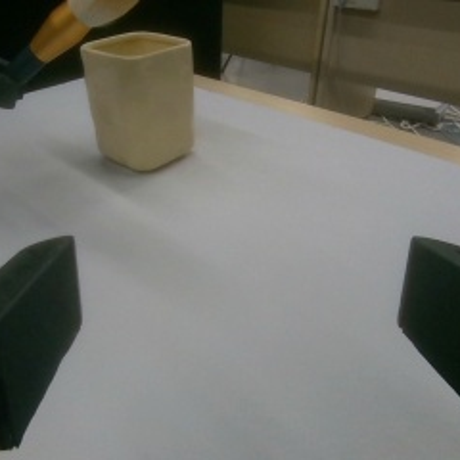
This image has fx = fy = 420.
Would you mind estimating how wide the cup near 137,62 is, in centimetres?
about 9.8 cm
